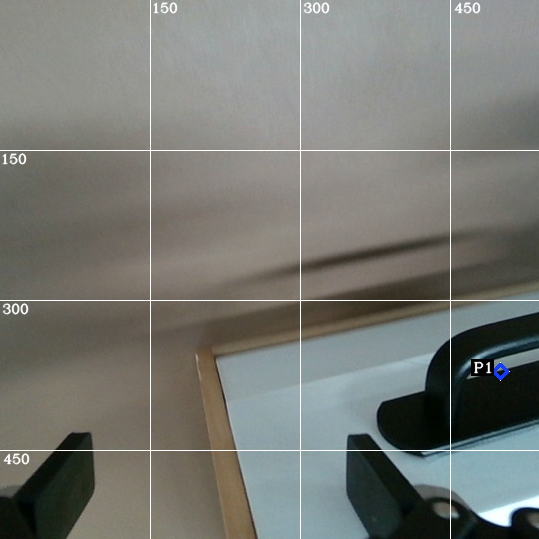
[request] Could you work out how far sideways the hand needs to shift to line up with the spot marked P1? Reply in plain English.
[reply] The lateral move that lines the hand up with the spot marked P1 is 153 mm to the right.
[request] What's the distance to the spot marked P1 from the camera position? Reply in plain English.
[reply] The camera is separated from the spot marked P1 by 247 mm.
